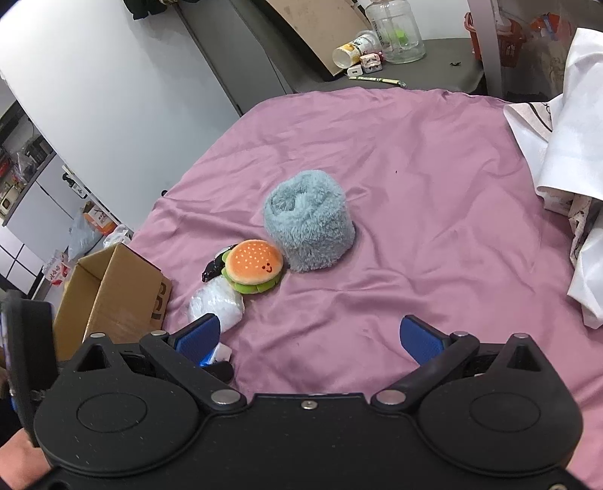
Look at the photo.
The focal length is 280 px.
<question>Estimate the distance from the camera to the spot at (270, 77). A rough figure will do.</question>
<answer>approximately 118 cm</answer>
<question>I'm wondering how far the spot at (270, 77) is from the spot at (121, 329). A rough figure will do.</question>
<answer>approximately 132 cm</answer>
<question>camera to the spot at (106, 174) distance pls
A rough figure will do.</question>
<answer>approximately 111 cm</answer>
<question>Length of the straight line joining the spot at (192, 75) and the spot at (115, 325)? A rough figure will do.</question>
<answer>approximately 150 cm</answer>
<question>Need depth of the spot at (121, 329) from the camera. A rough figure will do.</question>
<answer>approximately 24 cm</answer>
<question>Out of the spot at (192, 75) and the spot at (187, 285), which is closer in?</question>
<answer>the spot at (187, 285)</answer>
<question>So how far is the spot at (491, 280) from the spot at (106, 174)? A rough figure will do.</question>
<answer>approximately 153 cm</answer>
